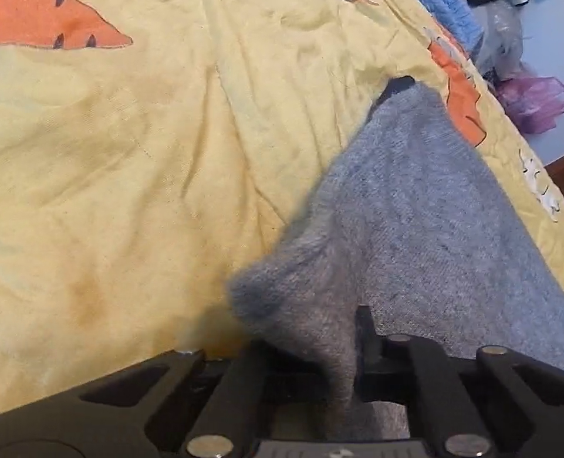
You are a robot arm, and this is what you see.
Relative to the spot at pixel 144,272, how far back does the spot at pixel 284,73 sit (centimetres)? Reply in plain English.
8.9 cm behind.
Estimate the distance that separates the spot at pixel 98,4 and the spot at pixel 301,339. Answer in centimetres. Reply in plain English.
roughly 14.3 cm
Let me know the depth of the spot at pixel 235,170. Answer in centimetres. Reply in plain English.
15.9 cm or so.
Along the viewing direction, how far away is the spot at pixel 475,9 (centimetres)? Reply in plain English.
Roughly 140.2 cm.
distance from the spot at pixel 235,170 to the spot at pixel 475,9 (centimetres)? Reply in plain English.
165.8 cm or so.
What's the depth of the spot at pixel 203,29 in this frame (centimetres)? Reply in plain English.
It's about 18.1 cm away.
